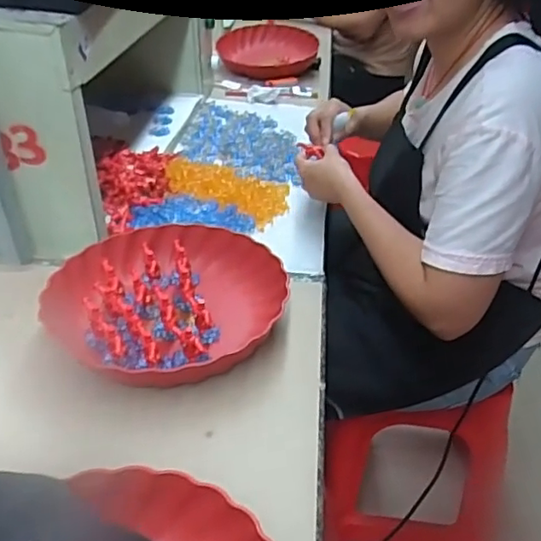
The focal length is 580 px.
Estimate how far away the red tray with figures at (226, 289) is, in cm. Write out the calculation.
Endpoints: (39, 301), (287, 301)
Actual size ≈ 27.4 cm
Size in the image = 287 - 39 = 248 px
Depth = focal length · actual size / size in the image = 580 · 27.4 / 248 = 64.1 cm
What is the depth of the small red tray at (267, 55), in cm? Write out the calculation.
Endpoints: (216, 52), (319, 42)
Actual size ≈ 25.0 cm
Size in the image = √((319 - 216)² + (52 - 42)²) = 103 px
Depth = focal length · actual size / size in the image = 580 · 25.0 / 103 = 140.8 cm
